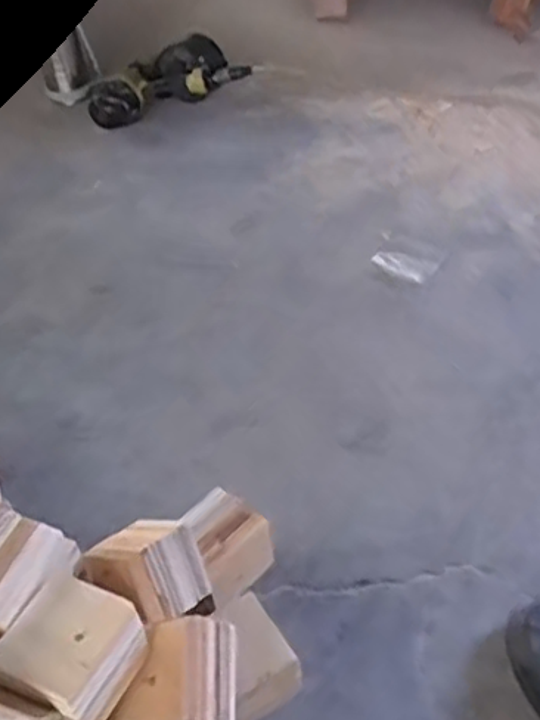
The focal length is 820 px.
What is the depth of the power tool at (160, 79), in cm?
171.7
